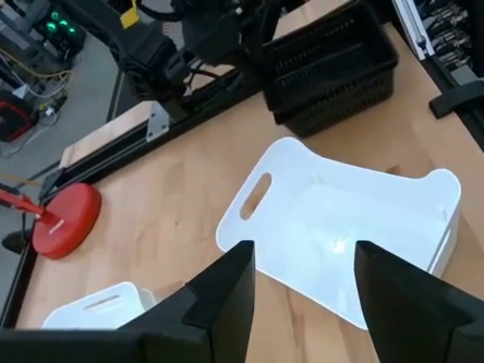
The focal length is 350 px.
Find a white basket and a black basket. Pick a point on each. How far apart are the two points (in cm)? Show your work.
White basket: at (333, 203), depth ~ 38.7 cm
Black basket: at (333, 60), depth ~ 50.1 cm
Offset across the image ~ 20.3 cm
Depth offset = 50.1 - 38.7 = 11.4 cm
Total distance = sqrt(offset across the image**2 + depth offset**2) = sqrt(20.3**2 + 11.4**2) = 23.3 cm
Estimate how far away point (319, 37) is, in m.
0.502
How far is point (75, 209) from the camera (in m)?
0.620
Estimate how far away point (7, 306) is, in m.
0.588
